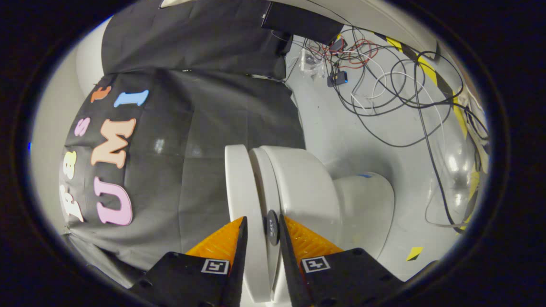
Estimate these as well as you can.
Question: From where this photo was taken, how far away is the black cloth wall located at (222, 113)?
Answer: 847 millimetres.

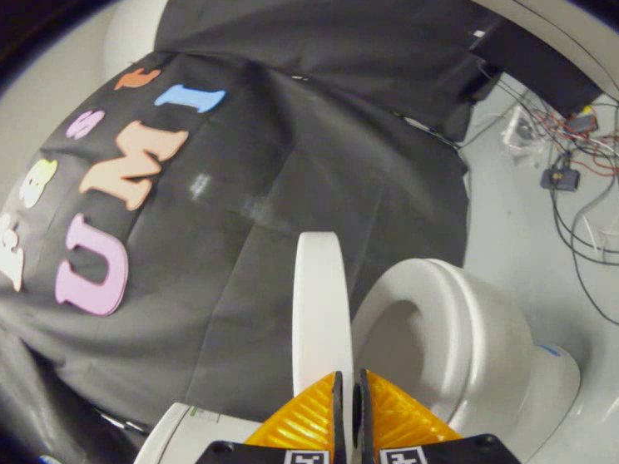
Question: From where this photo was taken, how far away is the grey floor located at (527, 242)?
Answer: 497 millimetres.

